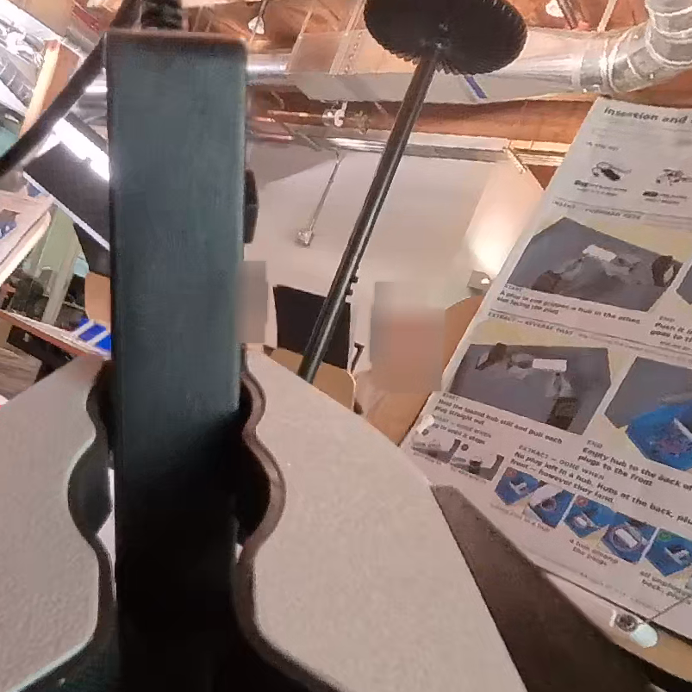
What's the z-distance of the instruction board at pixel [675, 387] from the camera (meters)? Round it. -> 0.61 meters.
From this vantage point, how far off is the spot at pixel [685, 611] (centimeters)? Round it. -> That's 53 centimeters.
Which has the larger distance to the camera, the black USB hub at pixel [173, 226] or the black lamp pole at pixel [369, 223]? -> That's the black lamp pole.
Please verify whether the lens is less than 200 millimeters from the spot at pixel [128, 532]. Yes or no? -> yes
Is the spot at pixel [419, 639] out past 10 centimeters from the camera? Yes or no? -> no
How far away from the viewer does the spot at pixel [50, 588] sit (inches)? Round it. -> It's roughly 3 inches from the lens.
